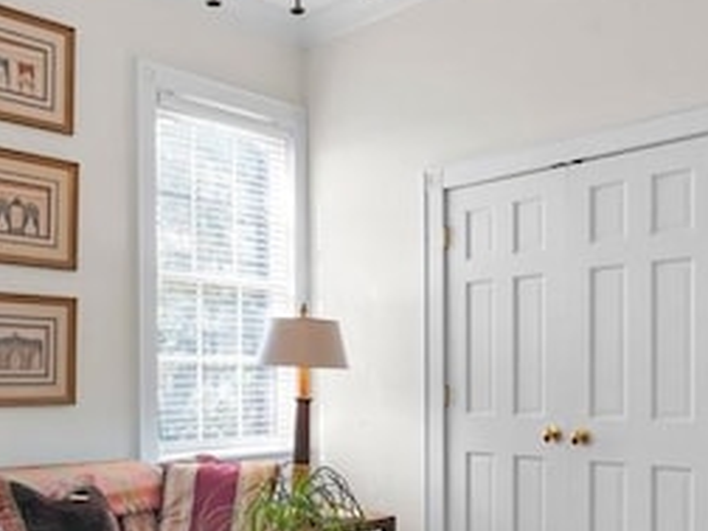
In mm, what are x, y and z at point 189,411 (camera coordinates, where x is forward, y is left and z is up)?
(4040, 833, -744)

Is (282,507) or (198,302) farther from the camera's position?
(198,302)

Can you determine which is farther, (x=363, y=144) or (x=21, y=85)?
(x=363, y=144)

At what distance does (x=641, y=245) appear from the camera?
337cm

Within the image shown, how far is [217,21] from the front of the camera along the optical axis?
436cm

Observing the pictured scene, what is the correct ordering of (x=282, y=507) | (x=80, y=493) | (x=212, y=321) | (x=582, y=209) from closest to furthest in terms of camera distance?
(x=282, y=507), (x=80, y=493), (x=582, y=209), (x=212, y=321)

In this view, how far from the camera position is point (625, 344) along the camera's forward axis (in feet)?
11.1

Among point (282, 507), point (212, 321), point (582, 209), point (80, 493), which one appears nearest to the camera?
point (282, 507)

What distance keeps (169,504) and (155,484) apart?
102 mm

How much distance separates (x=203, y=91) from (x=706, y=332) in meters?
2.57

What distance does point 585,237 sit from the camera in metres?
3.53

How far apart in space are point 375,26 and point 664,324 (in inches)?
85.2

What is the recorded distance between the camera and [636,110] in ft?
11.2

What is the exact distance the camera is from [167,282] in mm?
4026

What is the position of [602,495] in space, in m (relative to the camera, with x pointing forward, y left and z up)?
(3.36, -1.02, -0.96)

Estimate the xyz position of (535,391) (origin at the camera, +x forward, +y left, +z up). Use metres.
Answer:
(3.64, -0.79, -0.57)

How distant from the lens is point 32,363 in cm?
343

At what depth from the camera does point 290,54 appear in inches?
185

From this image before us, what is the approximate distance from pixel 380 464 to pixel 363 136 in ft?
5.63

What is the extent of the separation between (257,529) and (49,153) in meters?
2.30

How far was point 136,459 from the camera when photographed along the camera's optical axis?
3.72 m

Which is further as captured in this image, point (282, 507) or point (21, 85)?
point (21, 85)

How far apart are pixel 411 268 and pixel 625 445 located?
135 centimetres
